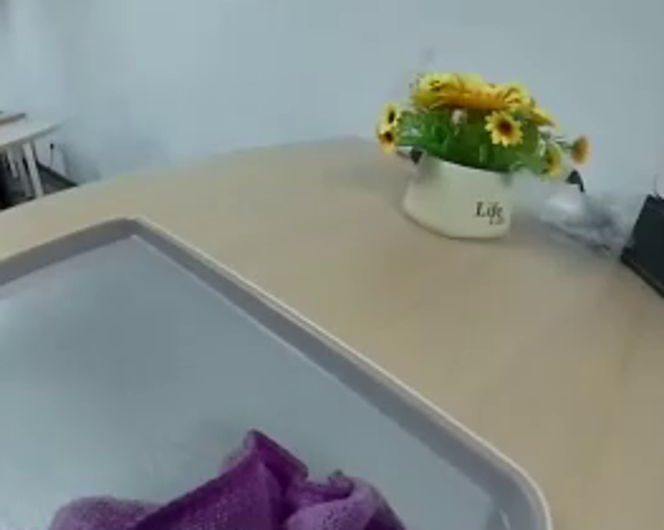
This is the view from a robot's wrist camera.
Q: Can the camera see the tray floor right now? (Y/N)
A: Y
